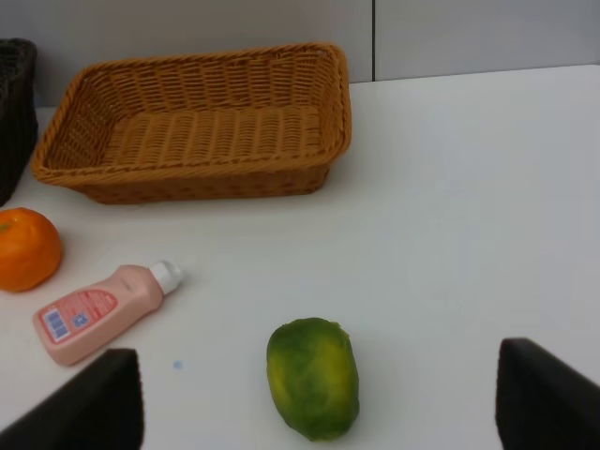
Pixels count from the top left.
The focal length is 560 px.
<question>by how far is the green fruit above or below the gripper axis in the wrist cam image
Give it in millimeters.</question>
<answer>Down 149 millimeters</answer>
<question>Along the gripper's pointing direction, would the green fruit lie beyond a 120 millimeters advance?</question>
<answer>Yes</answer>
